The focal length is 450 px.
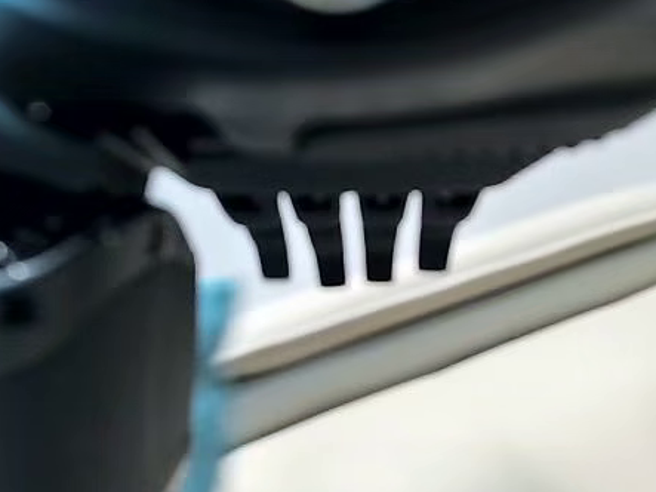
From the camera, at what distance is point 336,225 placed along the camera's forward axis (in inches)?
4.14

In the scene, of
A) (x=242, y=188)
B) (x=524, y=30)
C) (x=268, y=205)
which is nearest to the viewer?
(x=524, y=30)

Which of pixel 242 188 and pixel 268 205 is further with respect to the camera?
pixel 268 205

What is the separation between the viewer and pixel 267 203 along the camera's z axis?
9.7cm

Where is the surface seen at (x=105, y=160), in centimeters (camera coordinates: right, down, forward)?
(-2.9, -1.1, 6.3)

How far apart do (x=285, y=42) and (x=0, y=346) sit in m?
0.046

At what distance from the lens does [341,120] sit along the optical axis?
5.8 centimetres

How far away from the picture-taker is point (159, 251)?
0.245 feet

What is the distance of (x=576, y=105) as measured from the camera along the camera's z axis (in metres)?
0.054

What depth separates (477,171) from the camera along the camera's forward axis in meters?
0.068

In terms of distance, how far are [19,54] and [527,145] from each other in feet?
0.202

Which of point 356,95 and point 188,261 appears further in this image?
point 188,261

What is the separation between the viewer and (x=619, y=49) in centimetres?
4.7

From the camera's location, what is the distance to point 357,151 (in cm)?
6.4

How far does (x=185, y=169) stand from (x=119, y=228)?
0.041 ft

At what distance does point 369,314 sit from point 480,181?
31.7cm

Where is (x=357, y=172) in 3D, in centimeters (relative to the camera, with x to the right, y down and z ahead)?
(0.5, -1.1, 7.0)

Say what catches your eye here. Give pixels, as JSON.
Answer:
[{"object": "blue cushion", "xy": [209, 397]}]
